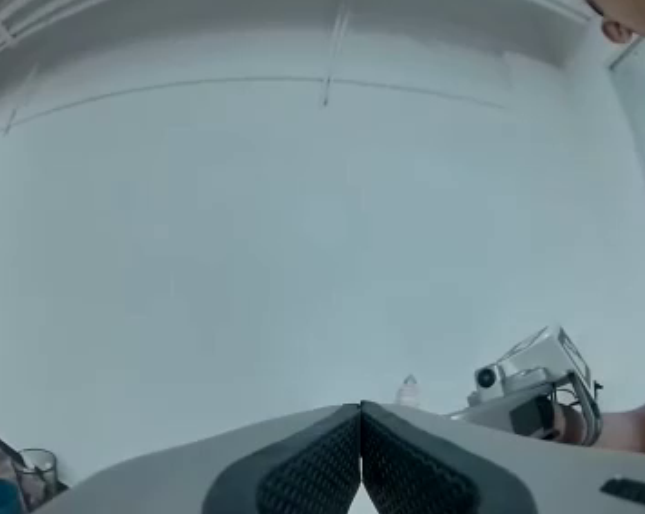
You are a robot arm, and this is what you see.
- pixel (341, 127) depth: 1.121 m
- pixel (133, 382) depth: 0.977 m
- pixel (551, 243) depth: 0.933 m
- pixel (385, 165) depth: 1.066 m
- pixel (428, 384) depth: 0.882 m
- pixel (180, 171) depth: 1.146 m
